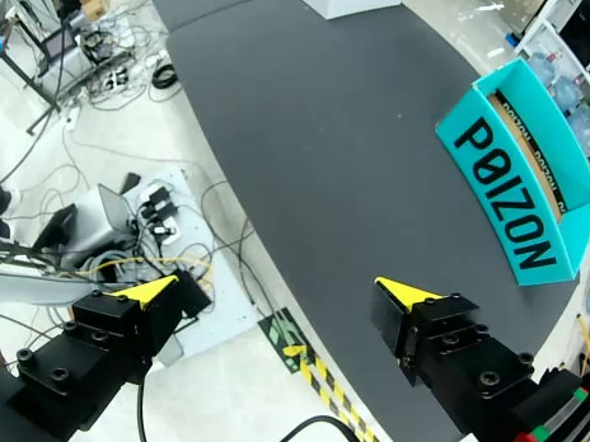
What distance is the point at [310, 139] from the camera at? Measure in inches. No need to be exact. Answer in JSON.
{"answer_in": 18}
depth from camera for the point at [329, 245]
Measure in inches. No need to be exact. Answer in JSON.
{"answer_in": 17}
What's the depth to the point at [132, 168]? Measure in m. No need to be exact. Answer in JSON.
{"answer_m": 1.24}
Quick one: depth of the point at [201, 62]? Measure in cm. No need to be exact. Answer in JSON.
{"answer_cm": 50}
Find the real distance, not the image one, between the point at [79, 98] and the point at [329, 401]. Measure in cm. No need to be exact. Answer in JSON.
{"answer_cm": 240}
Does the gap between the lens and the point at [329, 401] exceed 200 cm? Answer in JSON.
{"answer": false}
